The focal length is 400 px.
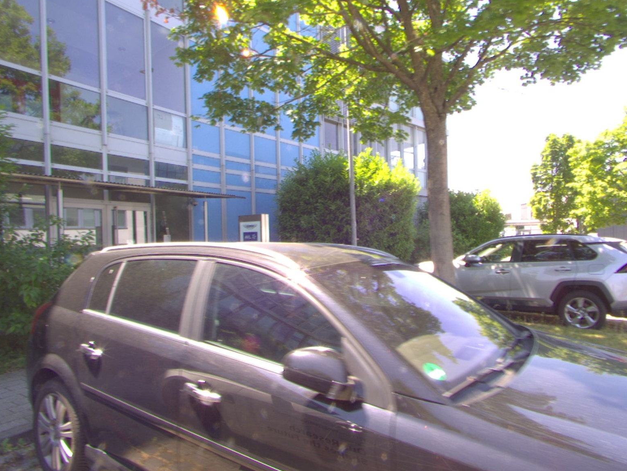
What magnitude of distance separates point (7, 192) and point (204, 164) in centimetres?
700

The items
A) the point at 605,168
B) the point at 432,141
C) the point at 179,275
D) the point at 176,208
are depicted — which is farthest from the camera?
the point at 605,168

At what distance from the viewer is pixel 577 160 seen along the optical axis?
22.4 metres

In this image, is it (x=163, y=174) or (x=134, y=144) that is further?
(x=163, y=174)

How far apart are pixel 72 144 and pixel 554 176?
26230 mm

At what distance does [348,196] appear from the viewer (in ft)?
36.2

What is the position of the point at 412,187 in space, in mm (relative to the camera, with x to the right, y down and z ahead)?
(3094, -1429, 12353)

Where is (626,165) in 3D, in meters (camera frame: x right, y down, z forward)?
(15.62, -3.35, 19.19)

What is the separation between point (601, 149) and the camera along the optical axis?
788 inches

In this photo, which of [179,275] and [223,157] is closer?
[179,275]

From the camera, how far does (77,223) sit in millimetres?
13677

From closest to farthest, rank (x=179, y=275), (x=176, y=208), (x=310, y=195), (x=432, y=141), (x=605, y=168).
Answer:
(x=179, y=275) < (x=432, y=141) < (x=310, y=195) < (x=176, y=208) < (x=605, y=168)

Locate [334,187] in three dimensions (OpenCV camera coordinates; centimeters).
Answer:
(58, -128, 1123)

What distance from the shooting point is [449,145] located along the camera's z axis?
5452 mm

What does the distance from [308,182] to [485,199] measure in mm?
9686

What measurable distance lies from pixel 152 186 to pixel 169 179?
1.87ft

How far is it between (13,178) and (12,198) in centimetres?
61

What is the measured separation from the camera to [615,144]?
20.2m

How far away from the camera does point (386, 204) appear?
1182 centimetres

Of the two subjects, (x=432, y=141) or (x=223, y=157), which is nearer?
(x=432, y=141)

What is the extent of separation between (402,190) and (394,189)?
26 cm

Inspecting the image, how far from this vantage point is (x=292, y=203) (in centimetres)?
1176

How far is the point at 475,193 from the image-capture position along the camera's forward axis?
18.7 m
